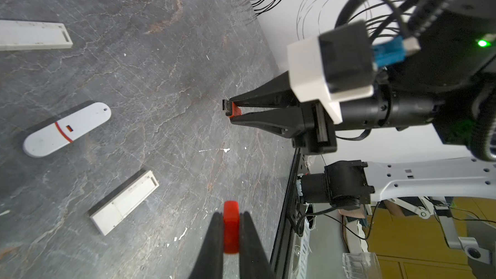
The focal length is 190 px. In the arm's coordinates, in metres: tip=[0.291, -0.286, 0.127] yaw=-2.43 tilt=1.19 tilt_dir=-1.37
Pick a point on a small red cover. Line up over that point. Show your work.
Small red cover: pixel (230, 222)
Going straight down, the gripper lands at: (126, 219)
Error right in the image: about -0.006 m (measured in the arm's xy plane; from this camera angle, the point appears right of the landing spot)
Error up in the image: about -0.002 m
Image right, in the arm's axes = (cos(yaw), sin(yaw)) = (cos(-2.43), sin(-2.43)) = (-0.757, -0.653)
Image up, in the arm's axes = (-sin(yaw), cos(yaw)) = (0.653, -0.757)
Move = error right * image right + error up * image up = -0.006 * (-0.757, -0.653) + (-0.002) * (0.653, -0.757) = (0.003, 0.005) m
New position = tip + move = (0.291, -0.286) + (0.003, 0.005) = (0.294, -0.281) m
Length of the move = sqrt(0.003^2 + 0.005^2) = 0.006 m
Lined up before the move (within 0.02 m)? 0.006 < 0.02, so yes
